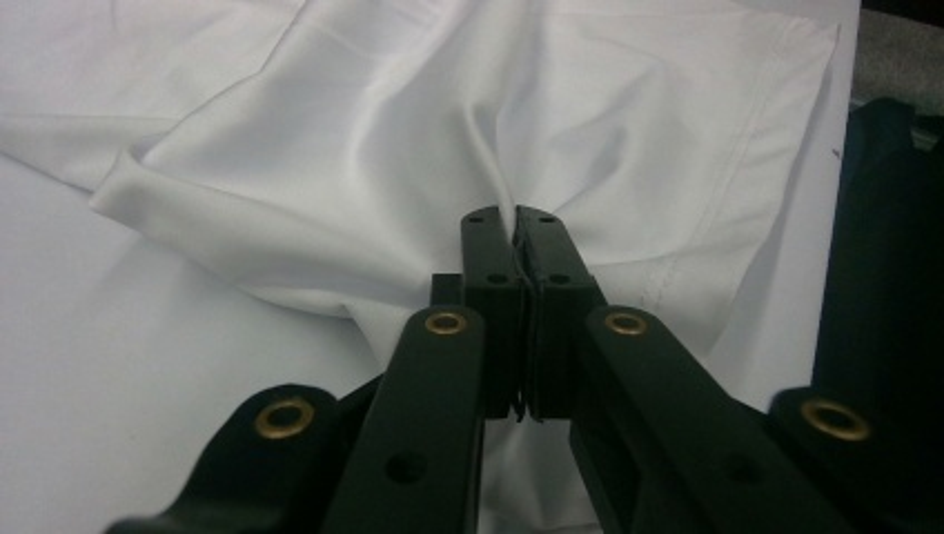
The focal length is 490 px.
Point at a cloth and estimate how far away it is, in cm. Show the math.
Location: (290, 134)
Edges: (63, 181), (784, 181)
Span in the image = 784 - 63 = 721 px
Physical span: about 19.2 cm
Distance = focal length * physical span / span in the image = 490 * 19.2 / 721 = 13.0 cm
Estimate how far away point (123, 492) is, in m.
0.092
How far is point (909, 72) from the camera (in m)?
1.061
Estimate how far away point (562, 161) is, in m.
0.122
